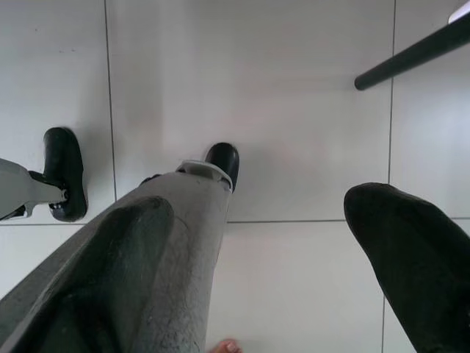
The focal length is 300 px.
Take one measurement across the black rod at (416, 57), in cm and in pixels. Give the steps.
Real size ≈ 2.6 cm
Edge pixels: (410, 46), (420, 64)
Apparent size = √((420 − 410)² + (64 − 46)²) = 21 px
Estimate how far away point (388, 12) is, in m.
0.573
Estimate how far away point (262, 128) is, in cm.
59.7
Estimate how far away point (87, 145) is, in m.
0.609
